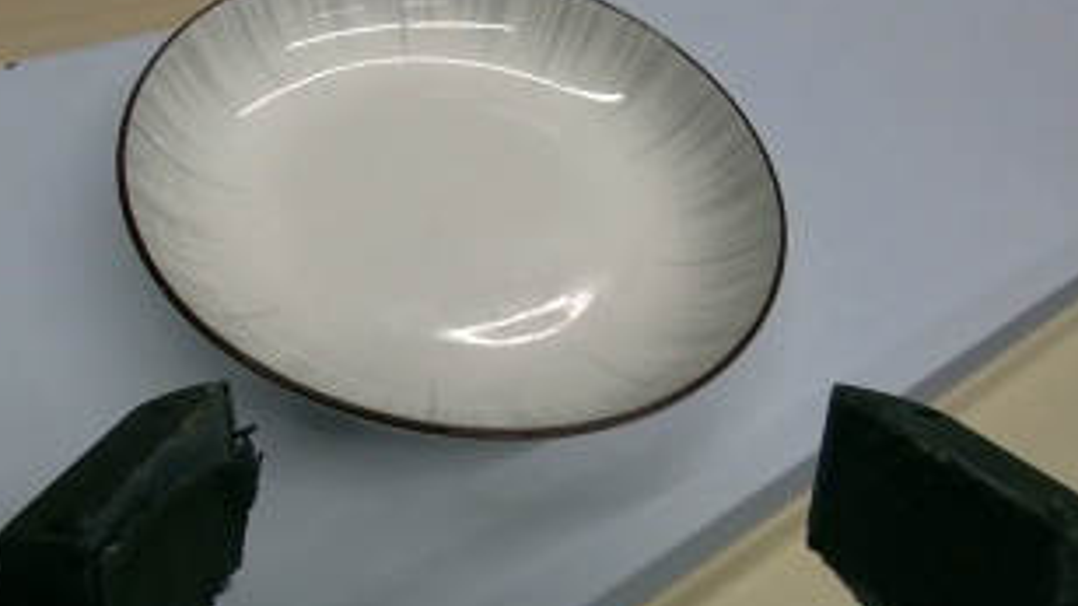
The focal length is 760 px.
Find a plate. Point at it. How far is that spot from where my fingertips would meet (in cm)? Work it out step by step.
Where the fingertips would meet: at (527, 429), depth ≈ 11.4 cm
Plate: at (456, 187), depth ≈ 25.0 cm
Ahead = object depth - fingertip depth = 25.0 - 11.4 = 13.6 cm
Right of the fingertips ≈ -1.1 cm
Down from the fingertips ≈ -7.0 cm
Straight-line distance = √(ahead² + right² + down²) = √(13.6² + (-1.1)² + (-7.0)²) = 15.3 cm
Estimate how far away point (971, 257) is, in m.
0.276
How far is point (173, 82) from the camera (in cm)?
21.6
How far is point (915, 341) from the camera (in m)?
0.249
